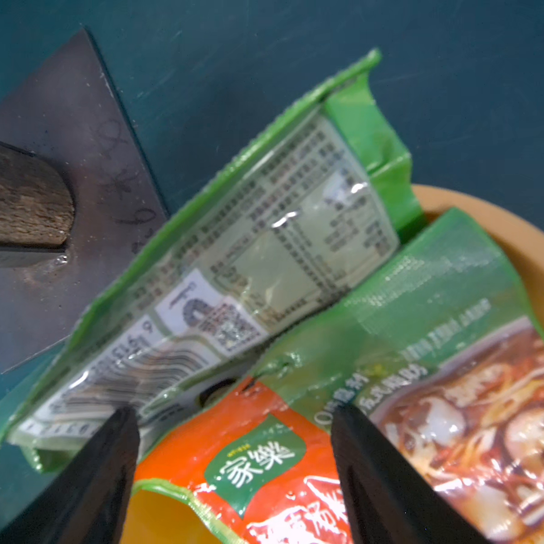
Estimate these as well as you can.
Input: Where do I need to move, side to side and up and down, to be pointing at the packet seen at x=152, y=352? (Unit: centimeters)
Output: 2.1 left, 3.1 up
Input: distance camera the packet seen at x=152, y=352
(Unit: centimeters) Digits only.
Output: 8.0
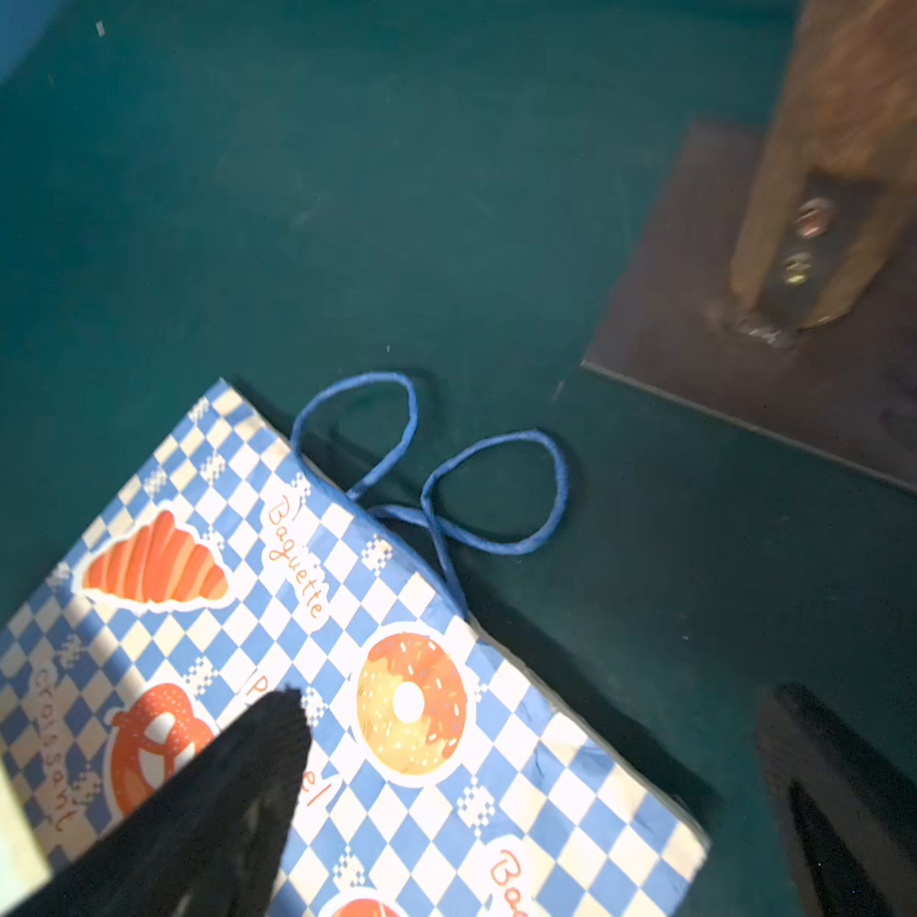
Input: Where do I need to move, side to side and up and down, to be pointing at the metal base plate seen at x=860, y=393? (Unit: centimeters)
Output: 13.4 right, 0.9 up
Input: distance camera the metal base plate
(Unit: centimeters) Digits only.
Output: 20.6
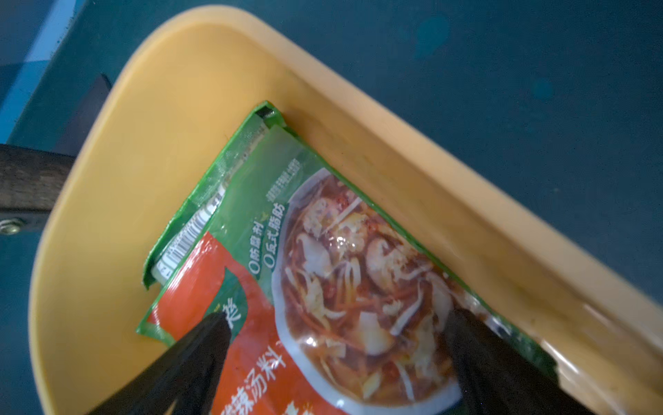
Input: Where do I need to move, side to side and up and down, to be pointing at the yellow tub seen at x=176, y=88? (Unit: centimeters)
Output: 6.7 left, 8.2 up
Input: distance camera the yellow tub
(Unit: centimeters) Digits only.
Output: 9.9
